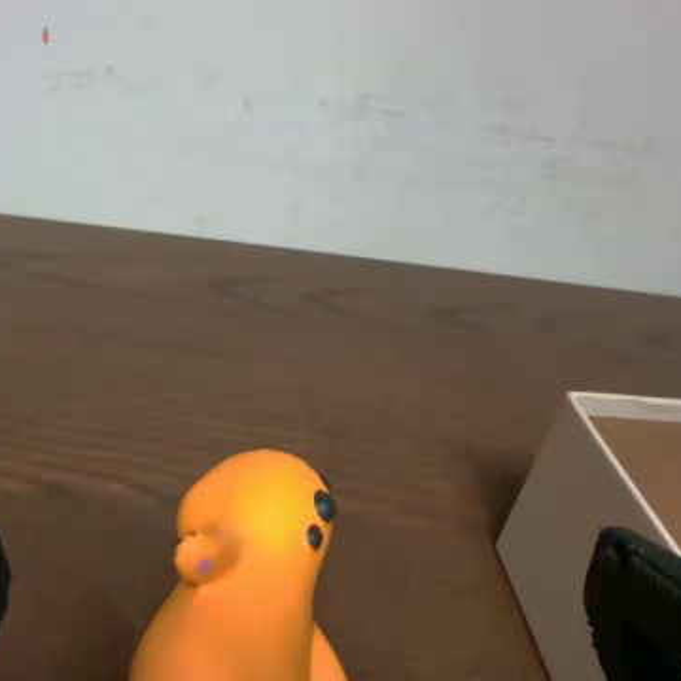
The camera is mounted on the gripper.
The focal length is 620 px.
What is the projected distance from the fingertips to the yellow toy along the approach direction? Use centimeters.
6.1
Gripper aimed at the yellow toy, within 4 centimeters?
nope
